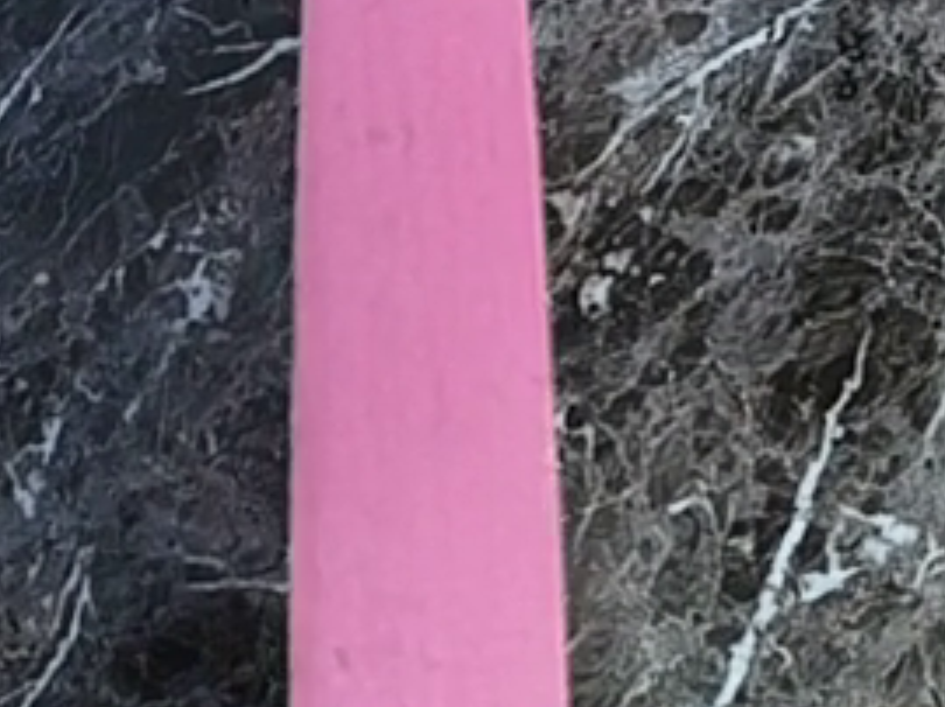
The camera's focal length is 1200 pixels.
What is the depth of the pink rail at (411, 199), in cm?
9.3
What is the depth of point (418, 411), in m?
0.09
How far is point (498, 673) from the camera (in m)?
0.08
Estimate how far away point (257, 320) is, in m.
0.47
